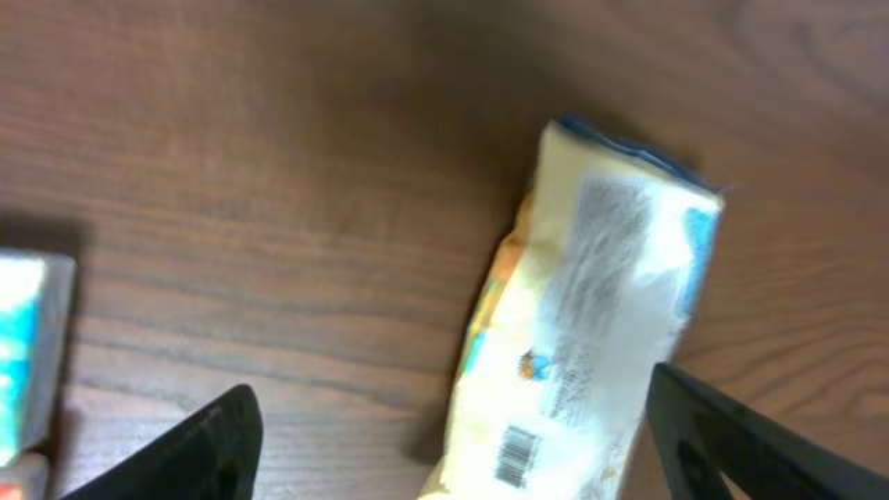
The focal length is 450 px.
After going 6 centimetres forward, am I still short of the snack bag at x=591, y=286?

yes

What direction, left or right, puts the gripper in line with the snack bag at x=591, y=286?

To reach the snack bag at x=591, y=286, the hand has to go right.

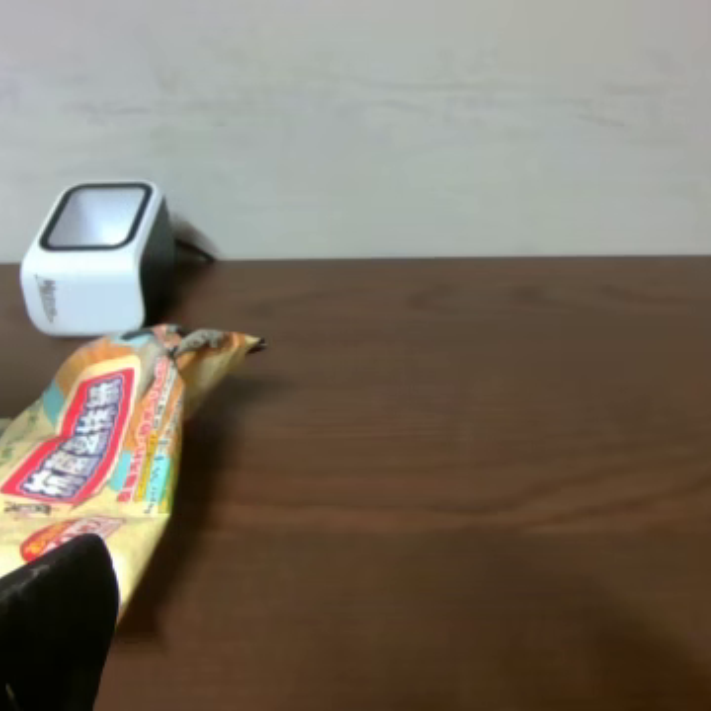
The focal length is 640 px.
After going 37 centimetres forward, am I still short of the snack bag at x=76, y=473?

no

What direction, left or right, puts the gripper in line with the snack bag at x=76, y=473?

To reach the snack bag at x=76, y=473, the hand has to go left.

